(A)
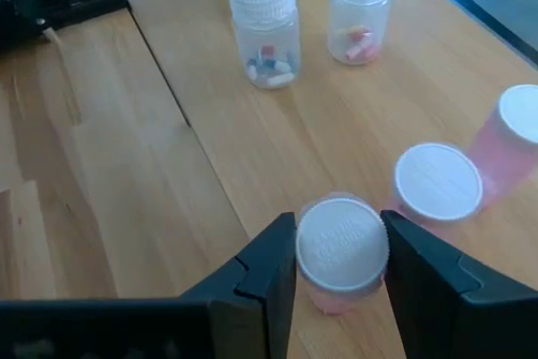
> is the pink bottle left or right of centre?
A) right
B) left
A)
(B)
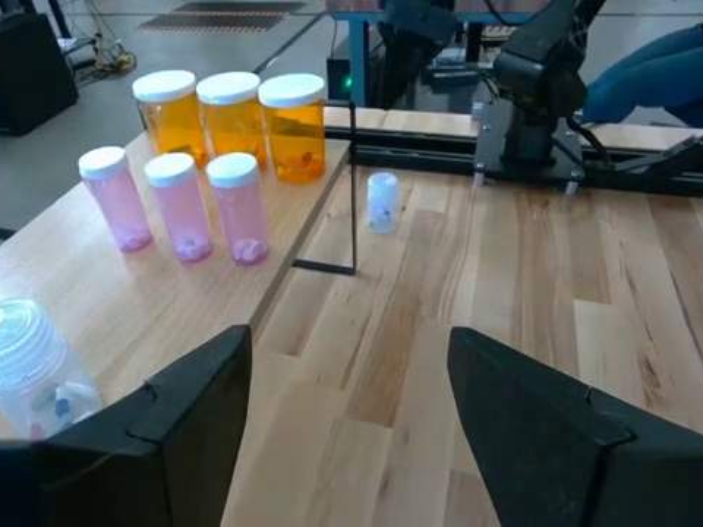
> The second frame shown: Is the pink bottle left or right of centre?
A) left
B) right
A)
